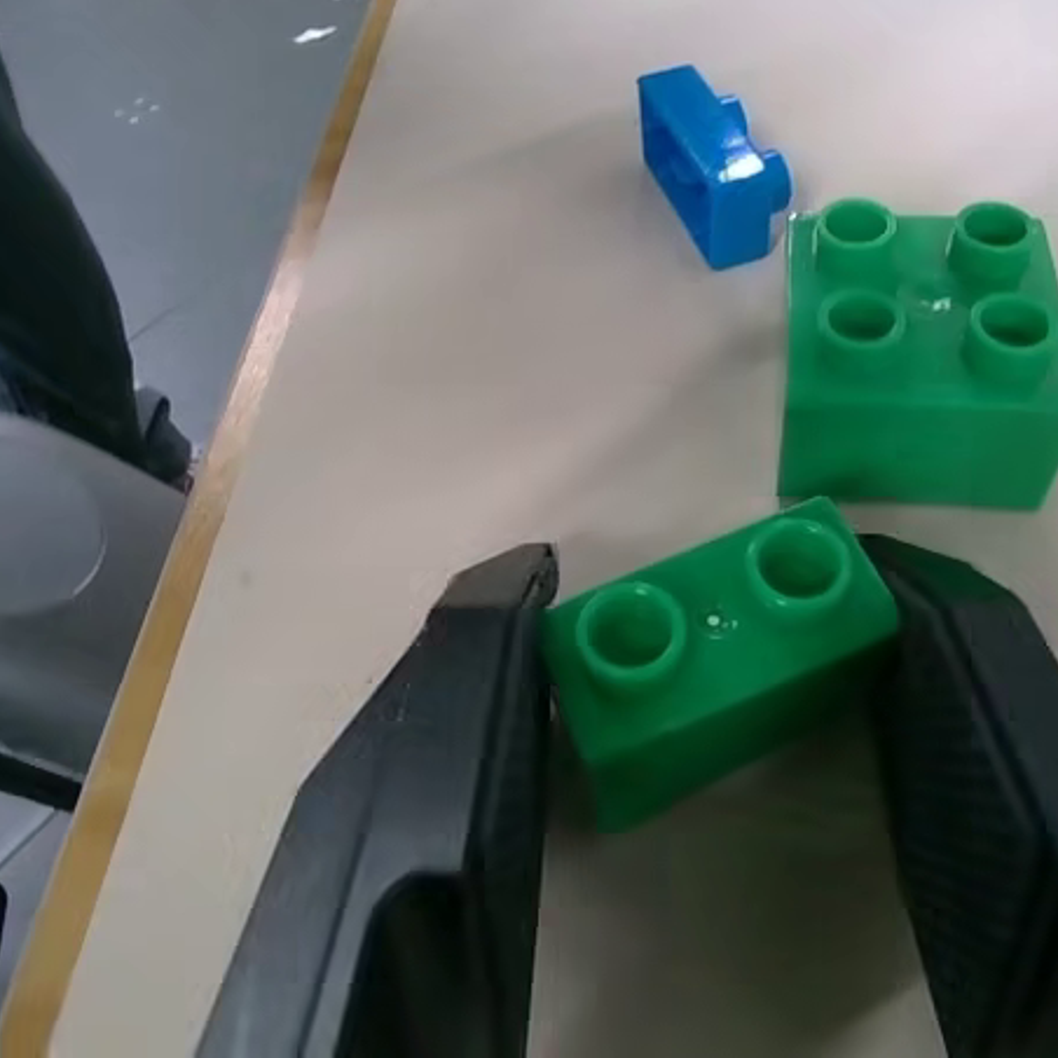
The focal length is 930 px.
Is the small green two-stud plastic brick at (717, 649)'s width under 1 cm? (yes/no)
Answer:
No
Estimate the camera's range to the small green two-stud plastic brick at (717, 649).
Answer:
8.0 cm
